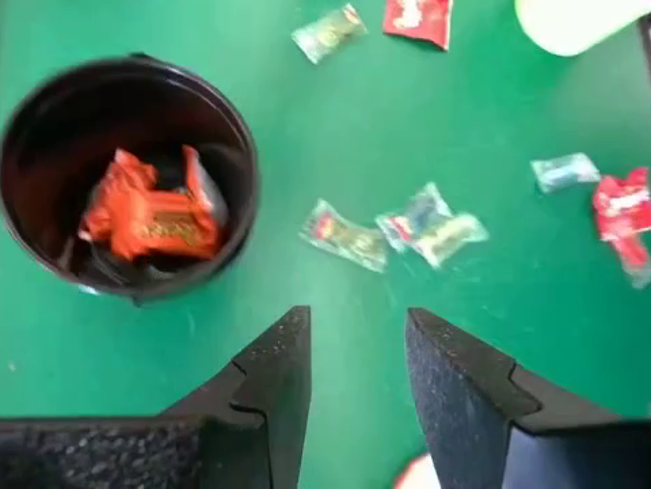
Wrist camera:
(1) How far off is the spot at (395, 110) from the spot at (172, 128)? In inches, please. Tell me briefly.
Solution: About 8.7 inches apart.
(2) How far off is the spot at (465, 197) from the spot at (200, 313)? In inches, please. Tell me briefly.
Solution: About 10.9 inches apart.
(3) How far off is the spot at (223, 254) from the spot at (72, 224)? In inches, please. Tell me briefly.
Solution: About 5.7 inches apart.
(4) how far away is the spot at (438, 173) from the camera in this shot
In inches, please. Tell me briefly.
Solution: It's 17.3 inches away.
